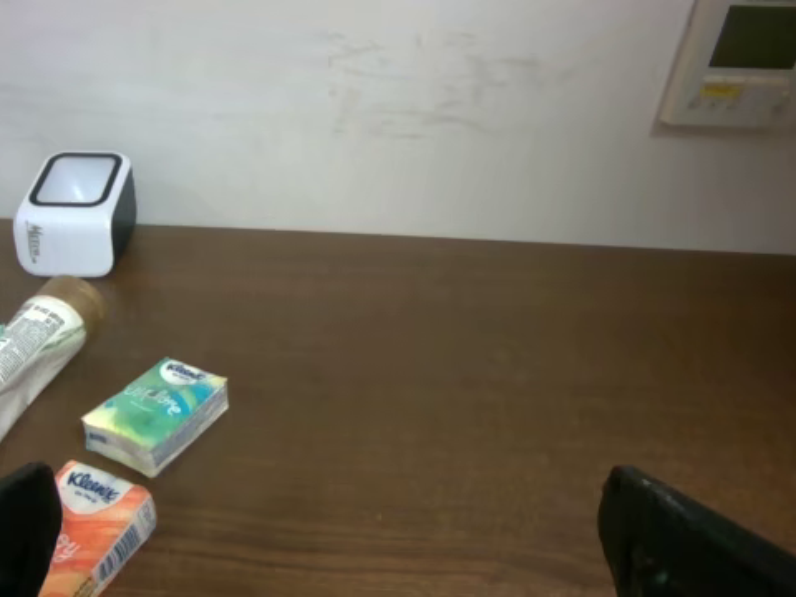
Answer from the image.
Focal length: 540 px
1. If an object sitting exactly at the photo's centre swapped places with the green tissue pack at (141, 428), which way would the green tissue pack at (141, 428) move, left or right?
right
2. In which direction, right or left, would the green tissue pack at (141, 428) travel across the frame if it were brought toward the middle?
right
